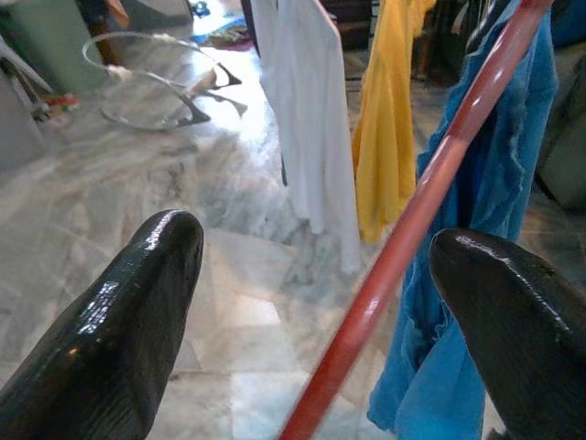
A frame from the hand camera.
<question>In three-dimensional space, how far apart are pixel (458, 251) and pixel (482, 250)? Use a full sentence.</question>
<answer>Pixel (458, 251) and pixel (482, 250) are 0.008 meters apart.</answer>
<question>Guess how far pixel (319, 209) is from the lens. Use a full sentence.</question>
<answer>Seen from the camera, pixel (319, 209) lies at a depth of 0.900 meters.</answer>
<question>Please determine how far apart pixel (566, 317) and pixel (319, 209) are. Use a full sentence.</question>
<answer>Pixel (319, 209) lies at a distance from pixel (566, 317) of about 0.840 meters.</answer>
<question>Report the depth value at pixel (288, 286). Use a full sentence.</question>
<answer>From the look of it, pixel (288, 286) is 1.056 meters from the camera.</answer>
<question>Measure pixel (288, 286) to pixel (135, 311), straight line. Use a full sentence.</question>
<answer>Going straight from pixel (288, 286) to pixel (135, 311) covers 1.008 meters.</answer>
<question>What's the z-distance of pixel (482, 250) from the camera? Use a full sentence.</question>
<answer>Measured from the camera, pixel (482, 250) is 0.083 meters away.</answer>
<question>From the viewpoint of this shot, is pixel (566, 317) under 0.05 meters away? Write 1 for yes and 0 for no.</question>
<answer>0</answer>
